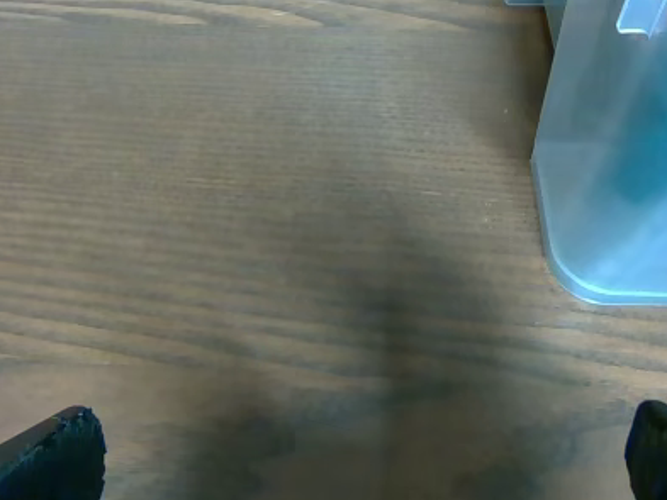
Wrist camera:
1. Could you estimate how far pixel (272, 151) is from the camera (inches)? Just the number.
9.5
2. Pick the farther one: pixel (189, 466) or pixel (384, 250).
pixel (384, 250)
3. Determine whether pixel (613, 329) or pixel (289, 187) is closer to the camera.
pixel (613, 329)
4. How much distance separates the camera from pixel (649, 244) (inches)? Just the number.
6.4
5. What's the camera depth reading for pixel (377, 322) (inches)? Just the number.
7.9
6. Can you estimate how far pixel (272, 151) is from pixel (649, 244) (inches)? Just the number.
5.9
